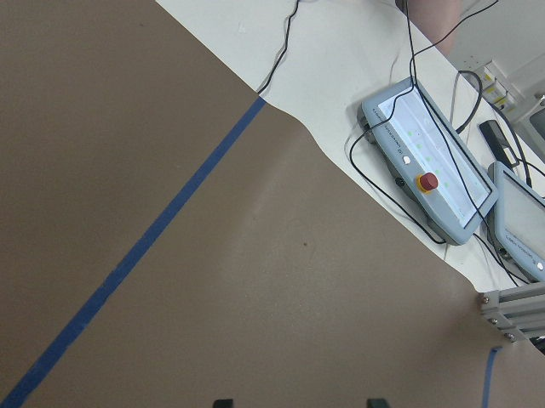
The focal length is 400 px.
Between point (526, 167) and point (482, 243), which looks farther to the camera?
point (526, 167)

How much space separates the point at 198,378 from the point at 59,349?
96 mm

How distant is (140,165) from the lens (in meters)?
0.326

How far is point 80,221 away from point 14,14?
184mm

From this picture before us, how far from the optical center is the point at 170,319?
292 mm

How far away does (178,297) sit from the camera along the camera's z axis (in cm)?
30.1

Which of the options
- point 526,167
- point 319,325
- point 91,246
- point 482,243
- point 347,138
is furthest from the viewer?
point 526,167

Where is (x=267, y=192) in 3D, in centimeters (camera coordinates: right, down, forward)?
(-0.5, -1.3, 38.6)

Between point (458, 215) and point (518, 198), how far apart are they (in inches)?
10.06

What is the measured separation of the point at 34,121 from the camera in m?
0.294

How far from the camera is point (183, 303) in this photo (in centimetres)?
30.1

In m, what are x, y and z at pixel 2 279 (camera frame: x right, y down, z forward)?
(-0.169, 0.046, 0.247)

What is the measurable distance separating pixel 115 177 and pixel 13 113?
8.3 centimetres

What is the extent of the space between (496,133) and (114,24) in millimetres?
883

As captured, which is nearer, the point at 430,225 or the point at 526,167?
the point at 430,225

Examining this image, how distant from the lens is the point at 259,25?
2.140 feet

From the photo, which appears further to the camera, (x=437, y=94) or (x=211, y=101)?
(x=437, y=94)

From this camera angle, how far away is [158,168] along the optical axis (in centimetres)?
33.3

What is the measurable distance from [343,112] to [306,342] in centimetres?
44.7

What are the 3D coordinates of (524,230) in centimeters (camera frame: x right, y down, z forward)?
(51.0, 5.0, 80.1)

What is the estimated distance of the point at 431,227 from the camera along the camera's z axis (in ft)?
2.232

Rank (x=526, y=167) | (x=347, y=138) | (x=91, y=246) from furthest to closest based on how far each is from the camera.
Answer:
1. (x=526, y=167)
2. (x=347, y=138)
3. (x=91, y=246)

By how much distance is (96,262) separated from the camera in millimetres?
280
